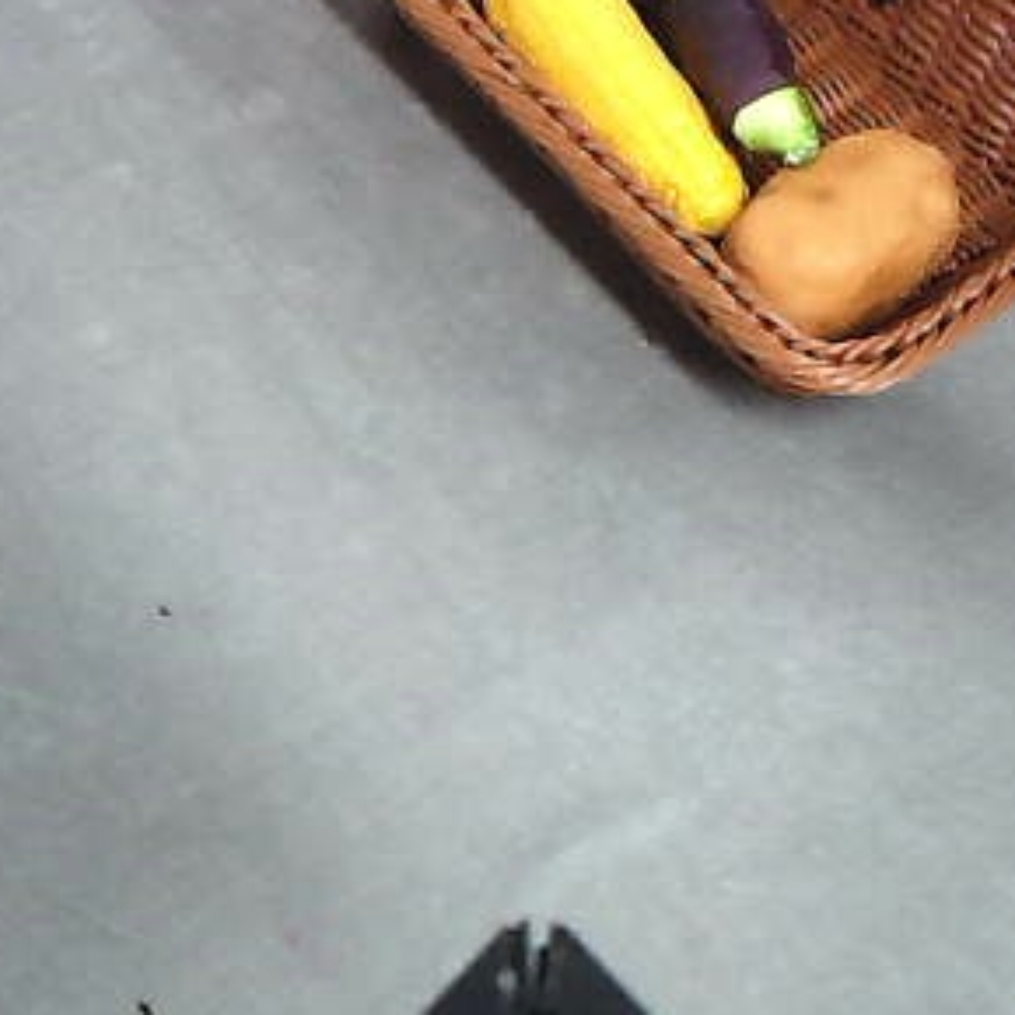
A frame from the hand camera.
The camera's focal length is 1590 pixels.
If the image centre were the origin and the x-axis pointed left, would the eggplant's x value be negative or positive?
negative
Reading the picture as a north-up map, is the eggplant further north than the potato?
yes
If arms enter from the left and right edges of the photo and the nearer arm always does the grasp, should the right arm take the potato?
yes
